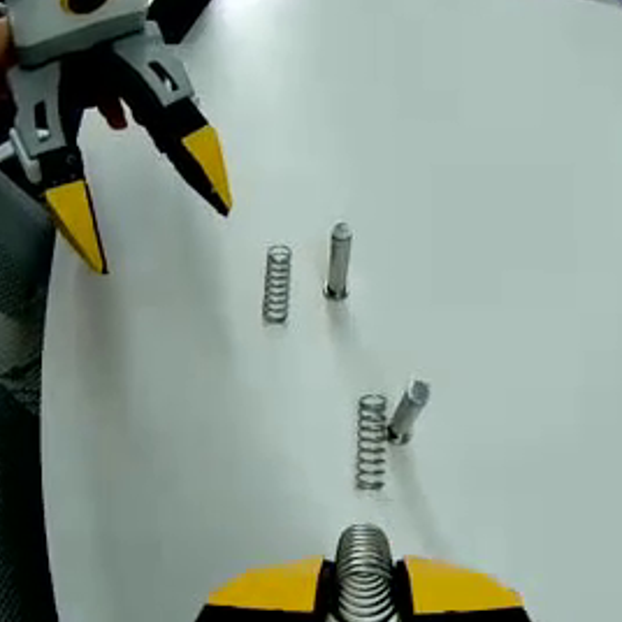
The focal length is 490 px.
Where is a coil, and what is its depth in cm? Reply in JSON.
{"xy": [370, 469], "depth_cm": 25.8}
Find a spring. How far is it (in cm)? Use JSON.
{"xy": [365, 558], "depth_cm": 11.8}
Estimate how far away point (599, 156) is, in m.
0.436
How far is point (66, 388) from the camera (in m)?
0.260
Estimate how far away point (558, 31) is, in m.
0.606
